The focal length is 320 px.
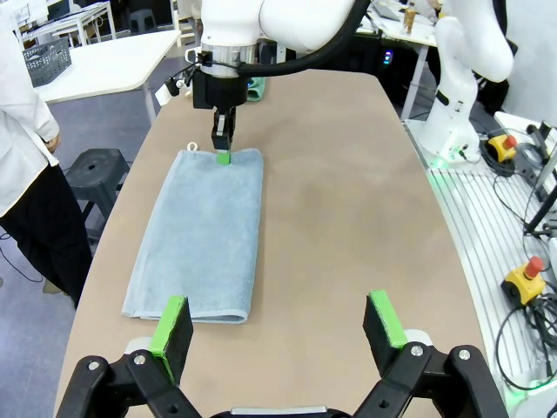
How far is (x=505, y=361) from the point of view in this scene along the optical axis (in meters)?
0.463

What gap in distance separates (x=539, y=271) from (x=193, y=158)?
2.481 feet

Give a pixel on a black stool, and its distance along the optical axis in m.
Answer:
[96, 173], 1.274 m

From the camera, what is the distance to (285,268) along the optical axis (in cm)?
45.2

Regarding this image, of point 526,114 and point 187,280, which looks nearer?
point 187,280

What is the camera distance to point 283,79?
83.9cm

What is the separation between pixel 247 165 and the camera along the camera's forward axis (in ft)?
1.915

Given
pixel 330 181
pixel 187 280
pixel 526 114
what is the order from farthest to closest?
1. pixel 526 114
2. pixel 330 181
3. pixel 187 280

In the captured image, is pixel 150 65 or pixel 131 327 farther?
pixel 150 65

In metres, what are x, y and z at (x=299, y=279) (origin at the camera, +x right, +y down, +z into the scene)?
(0.033, 0.090, 0.441)

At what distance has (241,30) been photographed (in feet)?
1.315

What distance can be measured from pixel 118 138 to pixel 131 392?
244.8cm

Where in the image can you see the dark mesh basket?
(43, 60)

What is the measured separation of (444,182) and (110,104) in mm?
2756

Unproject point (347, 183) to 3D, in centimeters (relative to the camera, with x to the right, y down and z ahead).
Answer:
(13.1, -5.9, 57.0)

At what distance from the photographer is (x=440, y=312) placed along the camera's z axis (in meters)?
0.403

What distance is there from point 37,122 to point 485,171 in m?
1.274

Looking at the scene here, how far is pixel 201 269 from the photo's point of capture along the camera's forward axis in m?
0.443

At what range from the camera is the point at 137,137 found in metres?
2.145
